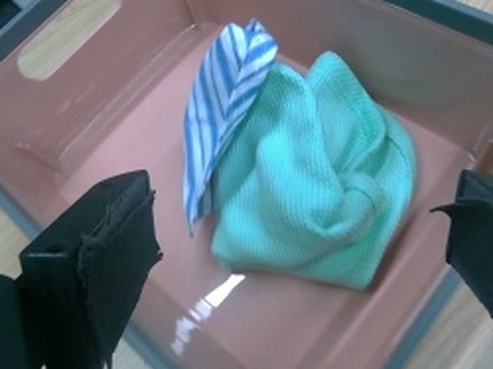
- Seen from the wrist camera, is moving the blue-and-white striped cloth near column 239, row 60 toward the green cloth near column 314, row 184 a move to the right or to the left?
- right
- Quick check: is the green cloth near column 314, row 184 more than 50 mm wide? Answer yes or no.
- yes
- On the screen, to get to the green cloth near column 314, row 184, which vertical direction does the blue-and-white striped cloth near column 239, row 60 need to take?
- down
